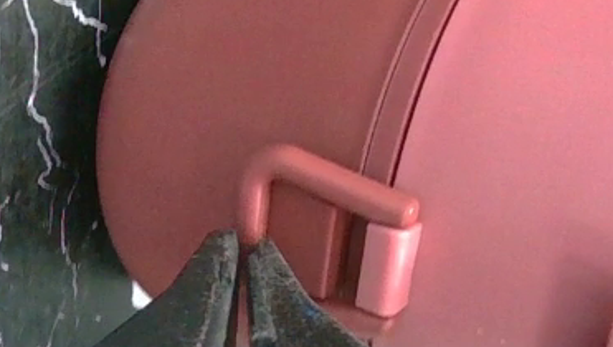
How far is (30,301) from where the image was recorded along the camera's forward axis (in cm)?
20.3

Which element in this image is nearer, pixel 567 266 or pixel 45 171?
pixel 567 266

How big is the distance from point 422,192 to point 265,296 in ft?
0.140

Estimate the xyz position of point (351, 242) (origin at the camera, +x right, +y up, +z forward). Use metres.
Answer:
(0.009, -0.014, 0.145)

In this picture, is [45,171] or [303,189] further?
[45,171]

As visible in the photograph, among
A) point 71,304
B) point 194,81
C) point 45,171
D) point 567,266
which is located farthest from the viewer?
point 71,304

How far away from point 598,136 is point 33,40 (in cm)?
13.7

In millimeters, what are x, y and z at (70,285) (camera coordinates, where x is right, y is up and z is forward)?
(-73, -34, 216)

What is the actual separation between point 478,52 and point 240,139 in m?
0.055

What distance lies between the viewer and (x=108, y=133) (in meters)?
0.190

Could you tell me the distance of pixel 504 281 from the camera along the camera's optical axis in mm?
131

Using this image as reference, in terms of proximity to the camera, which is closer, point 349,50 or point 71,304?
point 349,50

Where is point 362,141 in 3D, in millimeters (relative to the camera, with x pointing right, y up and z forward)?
(11, 7, 145)

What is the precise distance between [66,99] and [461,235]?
119 millimetres

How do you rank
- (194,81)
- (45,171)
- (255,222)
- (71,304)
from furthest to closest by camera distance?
(71,304), (45,171), (194,81), (255,222)

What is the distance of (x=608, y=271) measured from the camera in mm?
124

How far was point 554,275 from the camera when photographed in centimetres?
12.8

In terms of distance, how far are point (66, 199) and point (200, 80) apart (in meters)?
0.064

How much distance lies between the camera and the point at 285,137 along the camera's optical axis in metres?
0.156

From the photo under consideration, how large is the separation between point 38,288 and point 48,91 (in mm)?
59

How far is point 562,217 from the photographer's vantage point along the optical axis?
12.8cm

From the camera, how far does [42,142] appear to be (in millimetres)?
193

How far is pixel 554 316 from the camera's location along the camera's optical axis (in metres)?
0.128
